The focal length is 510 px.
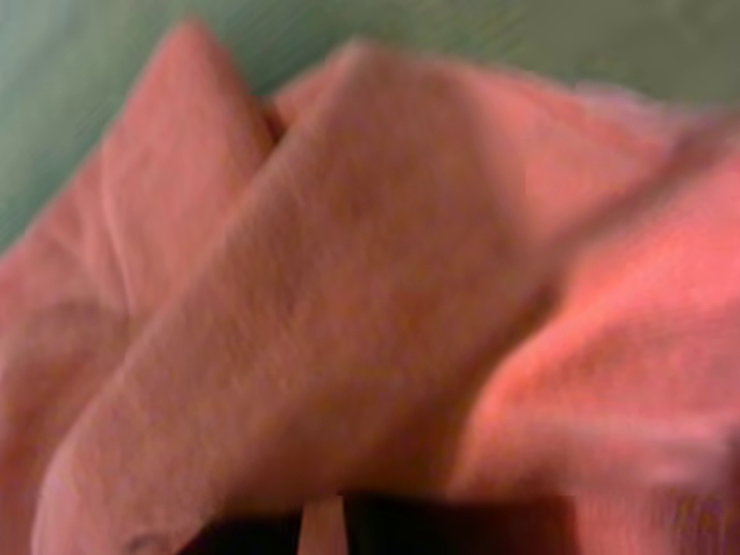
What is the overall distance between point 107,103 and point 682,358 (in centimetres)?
15.4

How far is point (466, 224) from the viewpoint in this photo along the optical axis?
83mm

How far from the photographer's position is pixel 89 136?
145 mm

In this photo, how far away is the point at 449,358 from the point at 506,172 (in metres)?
0.031

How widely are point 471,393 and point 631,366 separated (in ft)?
0.071

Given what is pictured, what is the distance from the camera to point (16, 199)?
0.510 ft

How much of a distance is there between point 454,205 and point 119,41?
0.123m

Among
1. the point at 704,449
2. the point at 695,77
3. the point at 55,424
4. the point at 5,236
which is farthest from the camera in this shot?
the point at 5,236

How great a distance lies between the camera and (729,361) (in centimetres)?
6.8

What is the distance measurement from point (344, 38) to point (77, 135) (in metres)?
0.091

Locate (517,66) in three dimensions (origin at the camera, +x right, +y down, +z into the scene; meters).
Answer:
(0.028, -0.041, 0.100)

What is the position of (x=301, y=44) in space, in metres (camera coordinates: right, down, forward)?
(-0.017, -0.056, 0.120)

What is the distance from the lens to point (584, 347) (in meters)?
0.074

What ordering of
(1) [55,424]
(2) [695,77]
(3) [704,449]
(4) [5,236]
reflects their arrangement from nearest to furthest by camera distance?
(3) [704,449]
(2) [695,77]
(1) [55,424]
(4) [5,236]

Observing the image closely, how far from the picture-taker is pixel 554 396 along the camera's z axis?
74mm

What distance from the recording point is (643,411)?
70mm

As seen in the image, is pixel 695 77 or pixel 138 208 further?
pixel 138 208

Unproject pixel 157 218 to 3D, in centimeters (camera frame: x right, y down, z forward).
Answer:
(-5.3, -1.5, 12.2)

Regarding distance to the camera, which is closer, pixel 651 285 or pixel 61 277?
pixel 651 285

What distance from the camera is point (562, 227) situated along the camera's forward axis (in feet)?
0.255

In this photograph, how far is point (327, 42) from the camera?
117 millimetres

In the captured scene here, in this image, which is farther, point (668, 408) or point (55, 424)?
point (55, 424)

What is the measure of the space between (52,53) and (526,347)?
0.570 ft
